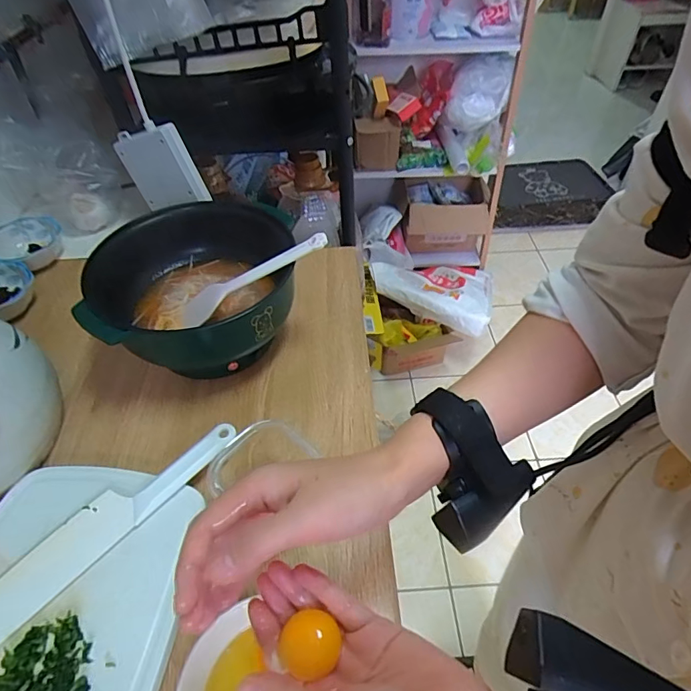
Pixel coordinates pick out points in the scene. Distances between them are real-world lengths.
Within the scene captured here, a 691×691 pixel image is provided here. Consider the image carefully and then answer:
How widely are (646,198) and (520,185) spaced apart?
2.03 m

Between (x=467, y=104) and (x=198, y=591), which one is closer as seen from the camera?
(x=198, y=591)

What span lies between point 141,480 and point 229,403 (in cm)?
12.2

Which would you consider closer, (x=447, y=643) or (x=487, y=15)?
(x=447, y=643)

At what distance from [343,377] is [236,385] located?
0.12 m

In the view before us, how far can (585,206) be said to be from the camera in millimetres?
1943

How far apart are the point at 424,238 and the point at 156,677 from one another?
143.3 cm

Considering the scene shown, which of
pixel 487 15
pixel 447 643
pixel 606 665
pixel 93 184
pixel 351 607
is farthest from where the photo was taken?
pixel 487 15

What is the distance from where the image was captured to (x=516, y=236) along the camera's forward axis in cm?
181.3

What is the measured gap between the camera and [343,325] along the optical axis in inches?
24.12

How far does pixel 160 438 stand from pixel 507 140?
1314 mm

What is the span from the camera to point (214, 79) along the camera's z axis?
65.6 centimetres

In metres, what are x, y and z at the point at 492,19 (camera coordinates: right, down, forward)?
(0.386, -0.854, 1.234)

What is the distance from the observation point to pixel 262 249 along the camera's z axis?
1.966 ft

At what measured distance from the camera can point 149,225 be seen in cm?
56.3

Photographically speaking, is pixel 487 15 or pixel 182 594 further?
pixel 487 15

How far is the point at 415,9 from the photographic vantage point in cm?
123.2

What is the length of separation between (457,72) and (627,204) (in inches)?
50.94

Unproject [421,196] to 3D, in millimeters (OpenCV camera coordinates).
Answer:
(262, -516, 1625)

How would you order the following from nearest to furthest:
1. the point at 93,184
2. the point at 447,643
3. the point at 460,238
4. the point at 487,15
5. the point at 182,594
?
the point at 182,594 → the point at 93,184 → the point at 447,643 → the point at 487,15 → the point at 460,238

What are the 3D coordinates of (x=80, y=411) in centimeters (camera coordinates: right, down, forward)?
(-29.9, 7.5, 53.0)

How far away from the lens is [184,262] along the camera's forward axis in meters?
0.61

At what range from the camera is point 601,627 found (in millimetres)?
340
